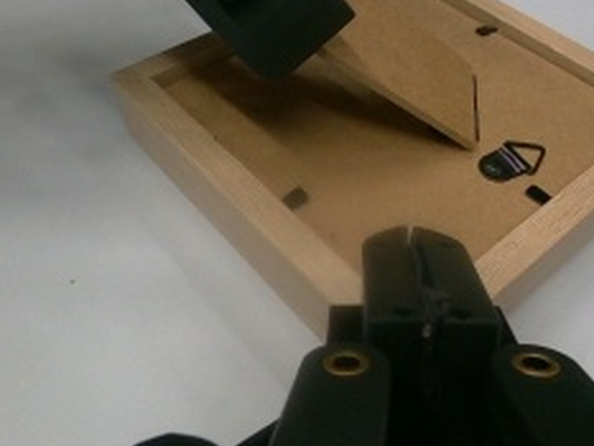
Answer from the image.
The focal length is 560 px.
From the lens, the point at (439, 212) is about 13cm away.
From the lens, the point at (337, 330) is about 8cm away.
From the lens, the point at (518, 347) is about 7cm away.
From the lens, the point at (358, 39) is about 14cm away.
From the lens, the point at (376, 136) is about 15cm away.
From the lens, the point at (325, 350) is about 7cm away.
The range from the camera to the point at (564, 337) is 14cm.
